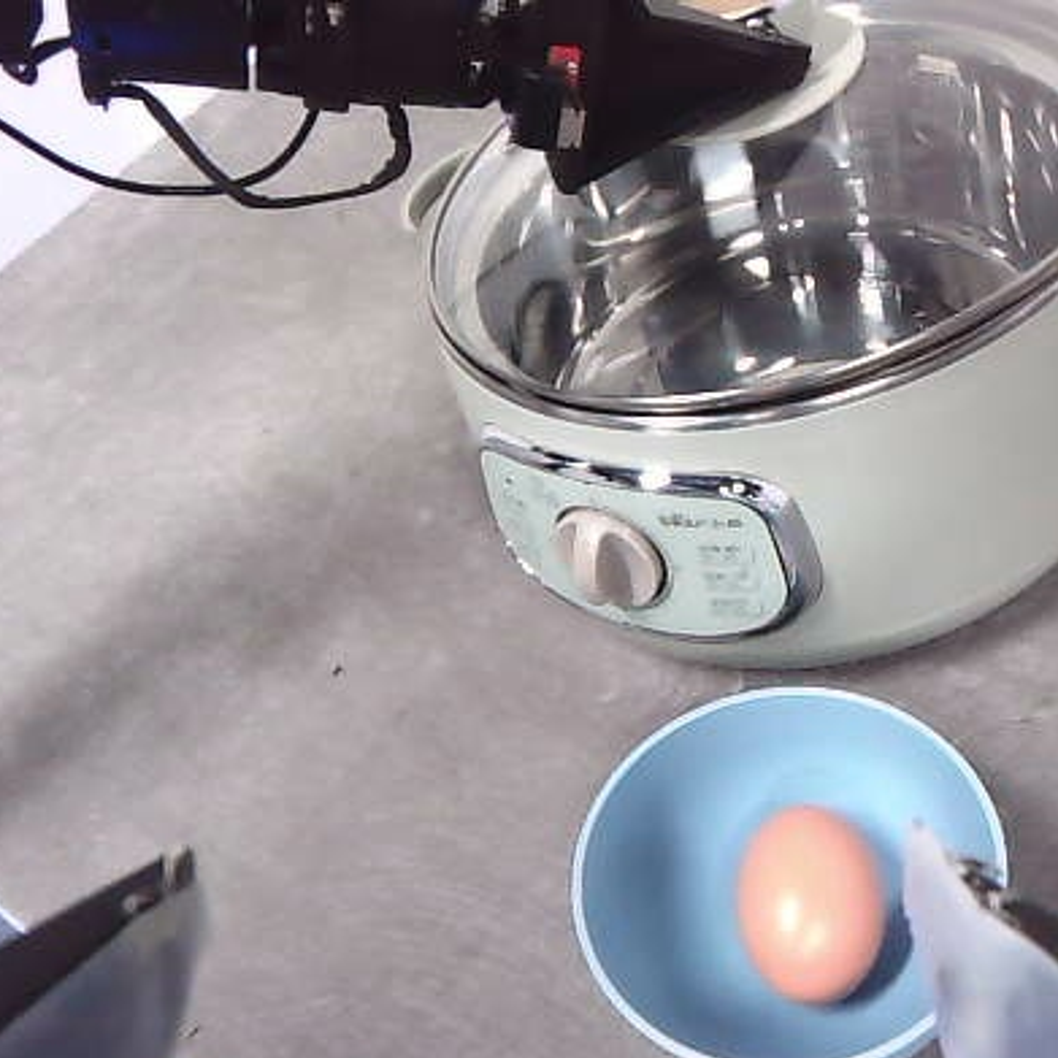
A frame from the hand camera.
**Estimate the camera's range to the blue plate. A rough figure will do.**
The depth of the blue plate is 15 inches.

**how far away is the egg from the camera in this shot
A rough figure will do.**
The distance between the camera and the egg comes out to 14 inches.

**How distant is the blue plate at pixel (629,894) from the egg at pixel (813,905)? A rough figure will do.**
The straight-line distance between the egg and the blue plate is 2 inches.

